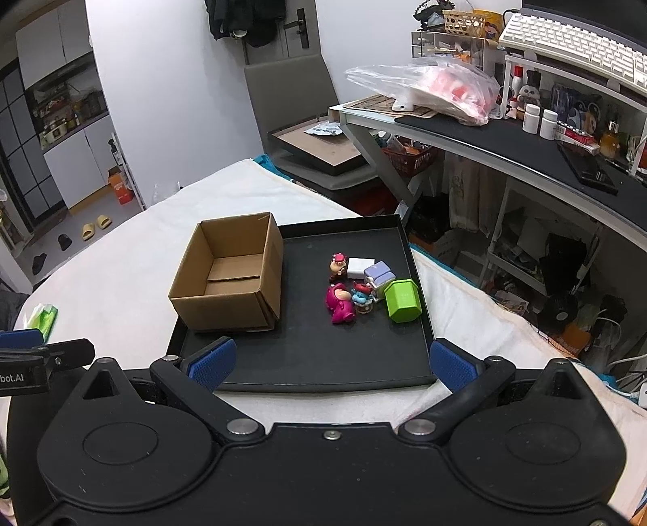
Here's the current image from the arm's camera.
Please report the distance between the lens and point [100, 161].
Approximately 195.4 cm

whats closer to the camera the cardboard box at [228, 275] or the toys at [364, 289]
The toys

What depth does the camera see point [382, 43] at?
Approximately 81.7 cm

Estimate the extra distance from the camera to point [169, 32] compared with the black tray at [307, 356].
Approximately 66.5 cm

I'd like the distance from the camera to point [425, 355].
Approximately 39.4 cm

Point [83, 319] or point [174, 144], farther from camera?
Point [174, 144]

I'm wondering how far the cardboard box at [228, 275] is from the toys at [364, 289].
Approximately 25.7 cm

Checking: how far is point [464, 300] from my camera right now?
Approximately 43.8 cm

